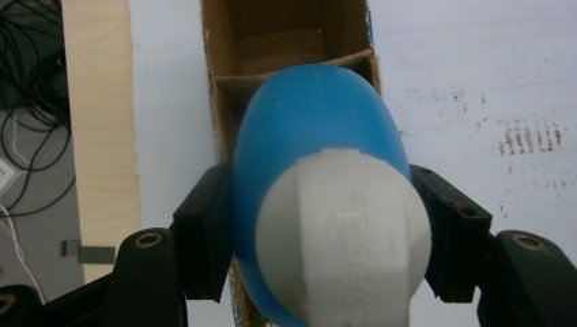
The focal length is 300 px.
What's the range from the camera to the spot at x=414, y=123?
a: 20.7 centimetres
b: 33.5 centimetres
b: 33.5 centimetres
distance camera the spot at x=106, y=17
a: 34.3 centimetres
b: 75.3 centimetres
a: 34.3 centimetres
Which is closest to the camera between the spot at x=342, y=26 and the spot at x=168, y=83?
a: the spot at x=168, y=83
b: the spot at x=342, y=26
b: the spot at x=342, y=26
What depth does the camera see the spot at x=91, y=210 at?
a: 34.2 centimetres
b: 20.4 centimetres
a: 34.2 centimetres
How far away from the viewer does the spot at x=105, y=59 sit?
a: 34.2 centimetres
b: 19.1 centimetres
a: 34.2 centimetres
What is the depth value of the spot at x=404, y=38?
a: 18.3 centimetres
b: 33.6 centimetres
c: 61.6 centimetres
d: 112.8 centimetres
b: 33.6 centimetres
What's the distance between the spot at x=342, y=26 and the spot at x=404, y=38?
a: 65.3 centimetres
b: 30.1 centimetres
c: 13.9 centimetres
d: 6.4 centimetres
c: 13.9 centimetres
